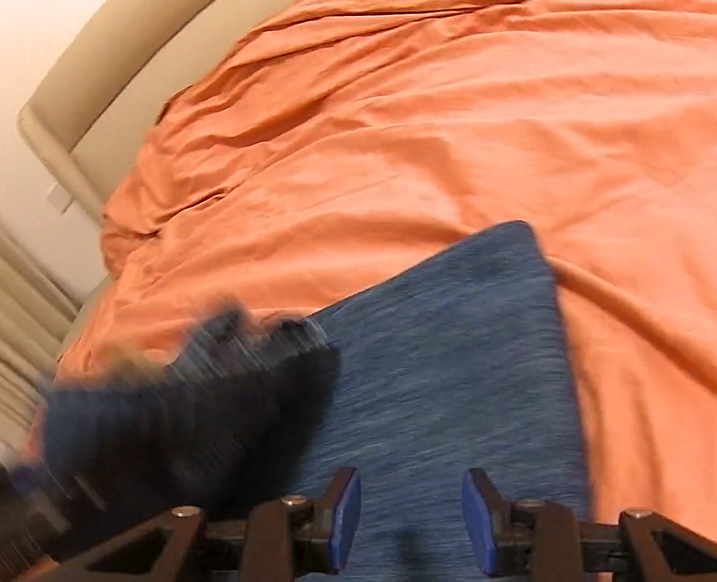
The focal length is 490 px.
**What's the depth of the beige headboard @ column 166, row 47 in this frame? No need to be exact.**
~44 inches

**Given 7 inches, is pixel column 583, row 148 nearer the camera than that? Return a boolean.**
false

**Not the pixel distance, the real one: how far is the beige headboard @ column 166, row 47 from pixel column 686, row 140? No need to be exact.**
~49 inches

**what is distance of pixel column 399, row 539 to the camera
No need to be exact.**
~7 inches

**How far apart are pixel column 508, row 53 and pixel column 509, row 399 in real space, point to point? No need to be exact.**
~17 inches

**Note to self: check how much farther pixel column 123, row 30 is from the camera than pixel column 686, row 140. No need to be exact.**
~33 inches

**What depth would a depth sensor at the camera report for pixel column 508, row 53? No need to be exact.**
~19 inches

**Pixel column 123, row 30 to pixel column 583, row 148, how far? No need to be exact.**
~50 inches

